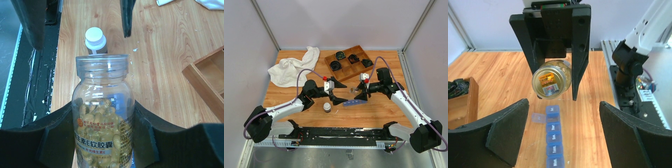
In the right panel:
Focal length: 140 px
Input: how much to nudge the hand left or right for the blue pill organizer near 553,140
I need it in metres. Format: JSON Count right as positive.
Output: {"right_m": -0.022}
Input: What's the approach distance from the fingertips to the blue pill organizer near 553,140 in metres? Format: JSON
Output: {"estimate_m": 0.030}
